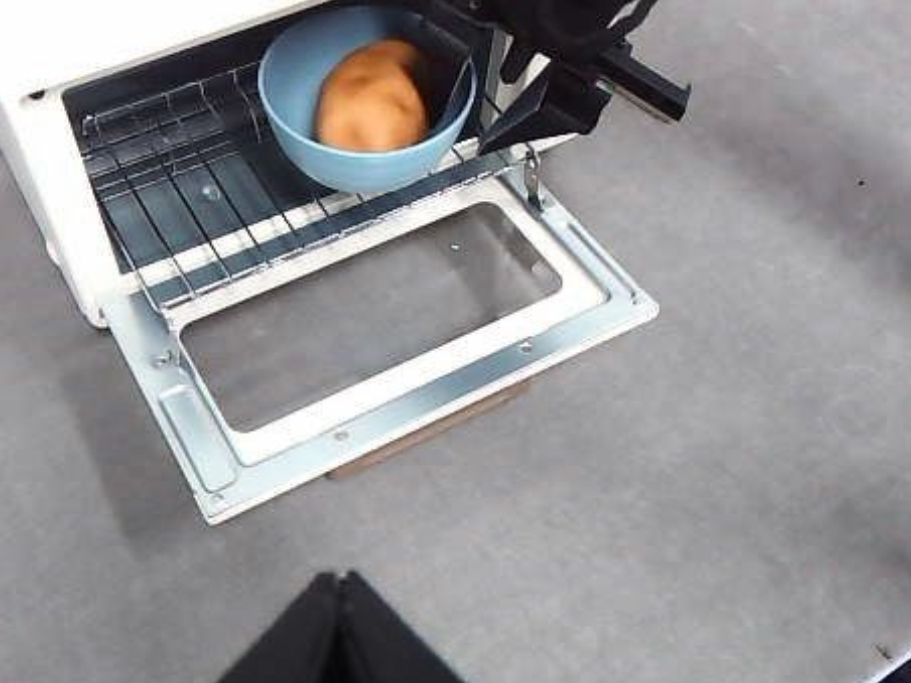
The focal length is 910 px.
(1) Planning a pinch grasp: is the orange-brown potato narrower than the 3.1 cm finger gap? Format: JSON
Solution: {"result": false}
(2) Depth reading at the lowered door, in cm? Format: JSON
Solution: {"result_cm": 50.9}
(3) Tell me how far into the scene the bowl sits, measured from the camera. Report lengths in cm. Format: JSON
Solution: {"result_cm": 49.8}
